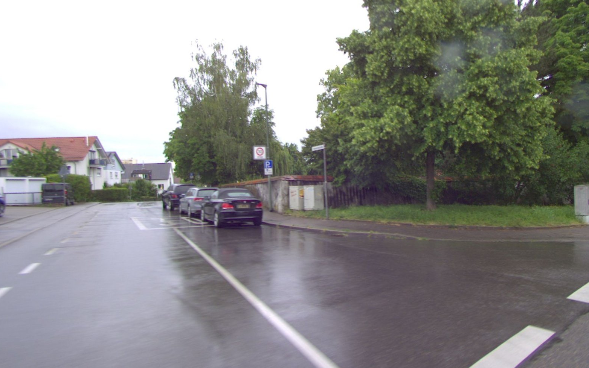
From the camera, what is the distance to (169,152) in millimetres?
39416

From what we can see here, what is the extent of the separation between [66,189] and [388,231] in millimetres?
29616

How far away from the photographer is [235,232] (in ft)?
44.3

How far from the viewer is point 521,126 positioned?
13430mm

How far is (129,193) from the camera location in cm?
7221

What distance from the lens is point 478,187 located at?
19.5m

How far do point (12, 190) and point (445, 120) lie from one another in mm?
33031

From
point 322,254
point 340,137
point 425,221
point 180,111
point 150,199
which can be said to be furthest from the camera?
point 150,199

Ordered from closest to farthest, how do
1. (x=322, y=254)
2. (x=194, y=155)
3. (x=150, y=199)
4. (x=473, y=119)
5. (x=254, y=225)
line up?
(x=473, y=119) → (x=254, y=225) → (x=322, y=254) → (x=194, y=155) → (x=150, y=199)

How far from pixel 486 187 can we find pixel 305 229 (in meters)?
10.2

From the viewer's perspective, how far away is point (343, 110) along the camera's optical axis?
15.7m

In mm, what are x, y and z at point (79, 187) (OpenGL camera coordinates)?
(-21512, -359, -37723)

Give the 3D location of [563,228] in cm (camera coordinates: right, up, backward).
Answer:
(902, -143, -1243)

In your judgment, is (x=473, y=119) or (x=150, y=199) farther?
(x=150, y=199)

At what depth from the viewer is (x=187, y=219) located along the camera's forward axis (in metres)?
17.4

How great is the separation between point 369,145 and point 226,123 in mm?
26904

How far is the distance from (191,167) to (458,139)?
32306mm

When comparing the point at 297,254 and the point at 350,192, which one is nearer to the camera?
the point at 297,254

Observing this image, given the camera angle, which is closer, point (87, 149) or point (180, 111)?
point (180, 111)

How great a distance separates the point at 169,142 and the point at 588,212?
36387 millimetres

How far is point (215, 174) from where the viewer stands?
41.0 metres

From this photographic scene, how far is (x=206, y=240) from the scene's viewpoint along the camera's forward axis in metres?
10.5

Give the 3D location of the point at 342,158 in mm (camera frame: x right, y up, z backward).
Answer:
(2374, 1226, -18616)
